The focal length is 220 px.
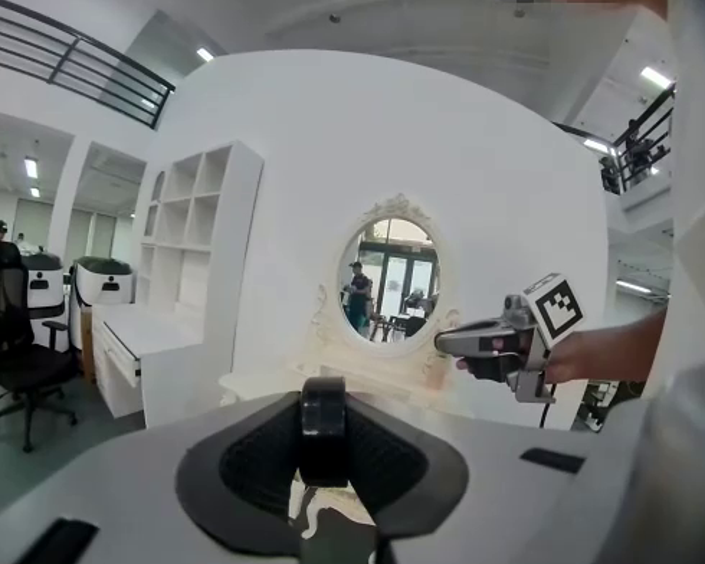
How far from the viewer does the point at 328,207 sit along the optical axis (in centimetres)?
105.4

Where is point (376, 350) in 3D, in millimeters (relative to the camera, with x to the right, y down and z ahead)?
(109, 303, 949)

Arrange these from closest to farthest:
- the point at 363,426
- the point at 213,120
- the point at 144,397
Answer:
the point at 363,426 → the point at 144,397 → the point at 213,120

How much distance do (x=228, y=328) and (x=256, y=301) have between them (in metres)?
0.250

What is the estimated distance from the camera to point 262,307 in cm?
115.2

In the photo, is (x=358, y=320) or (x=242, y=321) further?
(x=242, y=321)

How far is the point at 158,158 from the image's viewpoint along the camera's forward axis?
5.695 ft

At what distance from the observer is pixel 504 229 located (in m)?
0.831

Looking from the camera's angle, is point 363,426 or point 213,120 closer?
point 363,426

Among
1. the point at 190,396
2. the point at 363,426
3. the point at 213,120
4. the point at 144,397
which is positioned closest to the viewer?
the point at 363,426

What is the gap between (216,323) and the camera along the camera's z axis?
1052 mm

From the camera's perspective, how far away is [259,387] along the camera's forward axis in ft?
2.355

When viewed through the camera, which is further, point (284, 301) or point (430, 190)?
point (284, 301)

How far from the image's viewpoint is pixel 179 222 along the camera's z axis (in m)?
1.285

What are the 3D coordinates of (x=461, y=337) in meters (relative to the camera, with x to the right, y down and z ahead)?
(0.151, 0.075, 0.287)

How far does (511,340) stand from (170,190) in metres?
1.941

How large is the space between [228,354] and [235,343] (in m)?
0.085

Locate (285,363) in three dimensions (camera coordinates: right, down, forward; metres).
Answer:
(-0.316, 0.395, 0.976)

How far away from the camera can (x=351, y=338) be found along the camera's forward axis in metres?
0.976

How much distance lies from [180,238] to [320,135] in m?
1.229

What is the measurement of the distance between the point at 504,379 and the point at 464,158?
0.958 m

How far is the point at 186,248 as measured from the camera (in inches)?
41.12

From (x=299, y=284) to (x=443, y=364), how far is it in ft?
2.471
